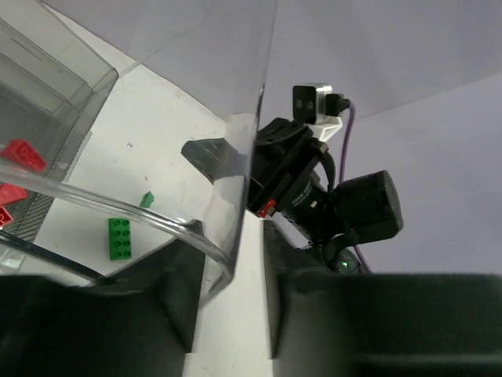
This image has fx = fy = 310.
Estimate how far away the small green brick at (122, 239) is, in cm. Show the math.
Real span ≈ 3.1 cm
Opposite edges: (109, 239), (130, 239)
Span in the image = 130 − 109 = 21 px
Depth = focal length × real span / span in the image = 310 × 3.1 / 21 = 45.8 cm
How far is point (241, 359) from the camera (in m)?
0.650
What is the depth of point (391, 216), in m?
0.316
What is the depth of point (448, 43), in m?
0.569
